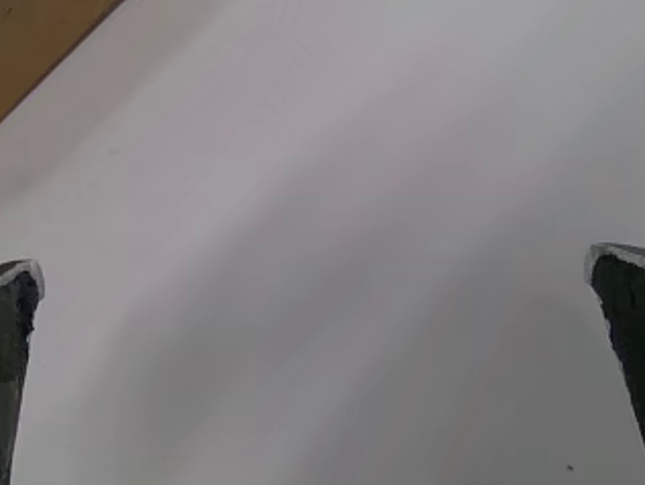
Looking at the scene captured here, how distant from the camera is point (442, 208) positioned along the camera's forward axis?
0.16 meters

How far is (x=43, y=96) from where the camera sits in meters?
0.20

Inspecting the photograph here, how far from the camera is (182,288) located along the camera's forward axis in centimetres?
15.9

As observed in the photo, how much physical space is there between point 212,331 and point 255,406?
0.02 metres

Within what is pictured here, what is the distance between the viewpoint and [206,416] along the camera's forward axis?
0.14 meters

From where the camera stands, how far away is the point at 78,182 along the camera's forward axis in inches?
7.05

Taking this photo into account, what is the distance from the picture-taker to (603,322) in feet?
0.45

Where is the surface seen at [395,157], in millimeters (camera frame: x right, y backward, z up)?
(15, -172, 18)

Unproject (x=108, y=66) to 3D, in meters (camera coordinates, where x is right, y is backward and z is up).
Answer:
(-0.054, -0.199, 0.045)

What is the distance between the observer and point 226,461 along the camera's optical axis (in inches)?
5.46

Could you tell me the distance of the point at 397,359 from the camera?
0.14 m

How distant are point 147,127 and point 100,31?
0.123 feet

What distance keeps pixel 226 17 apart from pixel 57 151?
5.6 cm

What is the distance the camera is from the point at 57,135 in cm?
18.8

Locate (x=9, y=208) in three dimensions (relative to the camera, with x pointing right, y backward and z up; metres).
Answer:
(-0.072, -0.177, 0.008)
